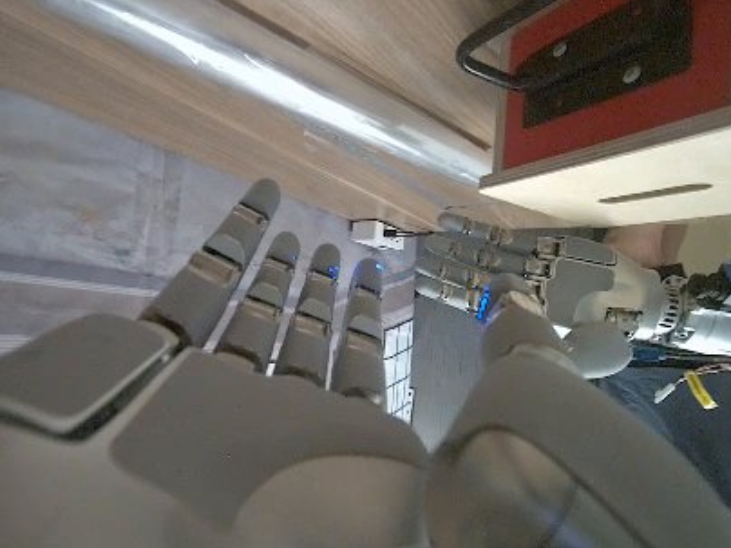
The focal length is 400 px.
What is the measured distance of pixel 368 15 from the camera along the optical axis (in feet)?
0.959

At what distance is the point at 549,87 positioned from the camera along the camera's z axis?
26.3 cm

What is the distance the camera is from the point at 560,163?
24.7 cm

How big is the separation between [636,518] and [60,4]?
33.3 cm

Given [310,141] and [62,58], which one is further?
[310,141]

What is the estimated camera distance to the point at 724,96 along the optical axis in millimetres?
194

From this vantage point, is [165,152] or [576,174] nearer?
[576,174]

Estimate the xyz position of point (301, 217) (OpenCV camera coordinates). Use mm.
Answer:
(-143, -111, 856)

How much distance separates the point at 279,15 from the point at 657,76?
0.779 ft

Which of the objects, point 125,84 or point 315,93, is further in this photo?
point 125,84

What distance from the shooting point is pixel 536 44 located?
27.0cm

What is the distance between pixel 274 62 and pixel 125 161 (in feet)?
1.180

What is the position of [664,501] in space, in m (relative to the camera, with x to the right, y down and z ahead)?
(0.040, 0.028, 0.058)

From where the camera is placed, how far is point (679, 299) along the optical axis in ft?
1.226

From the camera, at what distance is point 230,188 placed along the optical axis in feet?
2.258

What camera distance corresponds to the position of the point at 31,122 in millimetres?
446

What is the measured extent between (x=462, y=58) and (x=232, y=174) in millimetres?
534

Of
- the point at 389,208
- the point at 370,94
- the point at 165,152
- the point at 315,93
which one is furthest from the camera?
the point at 389,208

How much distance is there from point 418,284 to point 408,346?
94.0 centimetres

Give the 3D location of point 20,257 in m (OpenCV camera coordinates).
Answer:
(-0.406, -0.018, 0.433)

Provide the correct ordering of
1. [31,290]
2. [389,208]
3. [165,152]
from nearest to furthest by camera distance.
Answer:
[31,290]
[165,152]
[389,208]

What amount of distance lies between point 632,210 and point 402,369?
1.030 m

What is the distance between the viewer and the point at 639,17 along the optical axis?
21.7 cm
